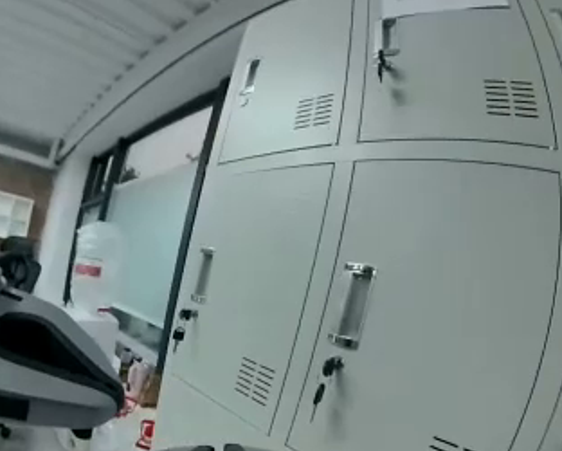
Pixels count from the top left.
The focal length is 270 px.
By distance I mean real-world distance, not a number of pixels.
The Euclidean distance from pixel (69,235) to pixel (36,134) measures 1.86 metres.
In the depth comparison of pixel (36,110) and pixel (36,134), the closer one is pixel (36,110).
Pixel (265,132) and pixel (126,278) are 2.23 metres apart.
From where the picture was taken, pixel (126,278) is about 2.19 metres away.
The estimated distance from pixel (114,222) to pixel (36,110) is 2.07 metres.
In this photo, of pixel (69,235) and pixel (265,132), the more distant one is pixel (69,235).
Along the camera's viewing axis, pixel (56,112) is 2.90 metres out.
